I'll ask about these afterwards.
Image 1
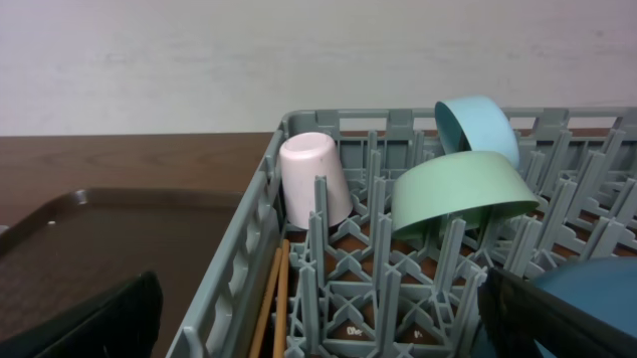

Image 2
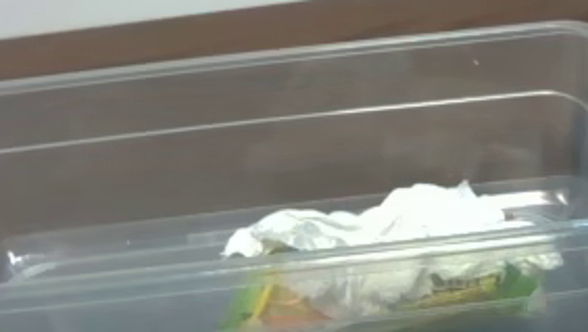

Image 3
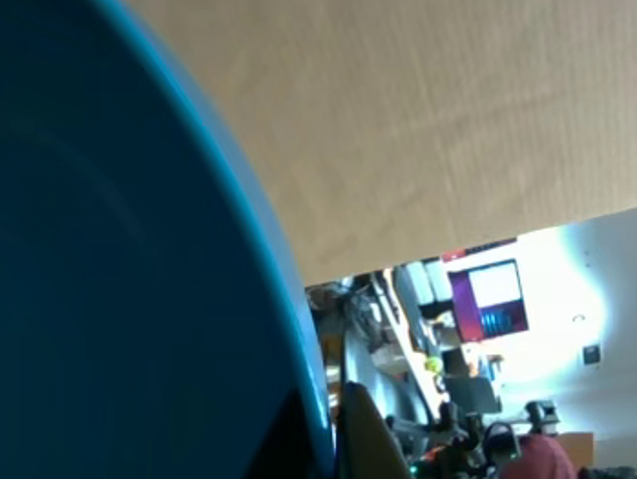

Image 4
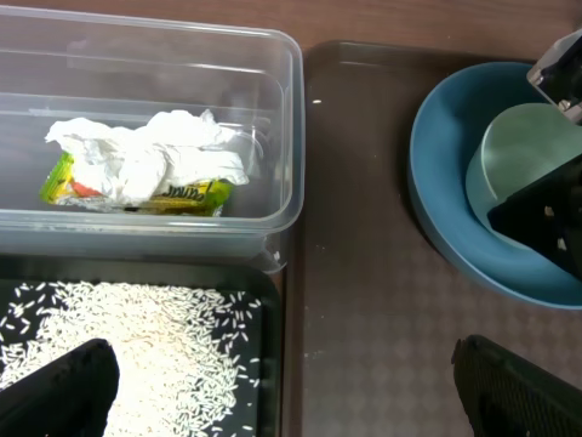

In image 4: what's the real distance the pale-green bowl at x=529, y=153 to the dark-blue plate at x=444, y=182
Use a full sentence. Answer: distance from the pale-green bowl at x=529, y=153 to the dark-blue plate at x=444, y=182 is roughly 7.4 centimetres
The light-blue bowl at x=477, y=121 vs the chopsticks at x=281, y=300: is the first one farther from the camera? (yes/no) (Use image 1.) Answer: Yes
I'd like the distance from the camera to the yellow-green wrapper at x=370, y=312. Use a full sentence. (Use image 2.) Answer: The yellow-green wrapper at x=370, y=312 lies at roughly 21.4 centimetres from the camera.
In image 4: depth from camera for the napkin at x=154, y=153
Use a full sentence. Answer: The z-distance from the camera to the napkin at x=154, y=153 is 26.2 centimetres.
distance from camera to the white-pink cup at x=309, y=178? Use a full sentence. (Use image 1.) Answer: The camera depth at the white-pink cup at x=309, y=178 is 32.0 centimetres.
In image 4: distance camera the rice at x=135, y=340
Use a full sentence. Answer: The image puts the rice at x=135, y=340 at a depth of 26.5 centimetres.
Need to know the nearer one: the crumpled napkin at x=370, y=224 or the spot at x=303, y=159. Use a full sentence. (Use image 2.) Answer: Comparing the crumpled napkin at x=370, y=224 and the spot at x=303, y=159, the smaller distance from the camera belongs to the crumpled napkin at x=370, y=224.
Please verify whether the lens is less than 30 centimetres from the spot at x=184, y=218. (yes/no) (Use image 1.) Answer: No
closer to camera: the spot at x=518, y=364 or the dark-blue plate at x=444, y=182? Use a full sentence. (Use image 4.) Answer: Of the spot at x=518, y=364 and the dark-blue plate at x=444, y=182, the one in front from the camera's view is the spot at x=518, y=364.
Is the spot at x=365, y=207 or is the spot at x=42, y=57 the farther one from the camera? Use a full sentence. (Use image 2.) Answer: Between the spot at x=42, y=57 and the spot at x=365, y=207, the one that lies farther from the camera is the spot at x=42, y=57.
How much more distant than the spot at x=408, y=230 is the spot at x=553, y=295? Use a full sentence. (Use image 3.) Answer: Measured from the camera, the spot at x=553, y=295 sits behind the spot at x=408, y=230 by 343.4 centimetres.
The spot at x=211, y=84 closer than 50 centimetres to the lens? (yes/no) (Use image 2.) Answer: Yes
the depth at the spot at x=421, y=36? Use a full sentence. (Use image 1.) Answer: Measured from the camera, the spot at x=421, y=36 is 51.9 centimetres away.
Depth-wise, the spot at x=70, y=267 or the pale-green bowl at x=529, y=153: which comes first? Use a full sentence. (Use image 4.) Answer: Between the spot at x=70, y=267 and the pale-green bowl at x=529, y=153, the one that comes first in depth is the spot at x=70, y=267.
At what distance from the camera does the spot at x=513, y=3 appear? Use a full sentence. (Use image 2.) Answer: From where the picture was taken, the spot at x=513, y=3 is about 53.4 centimetres away.
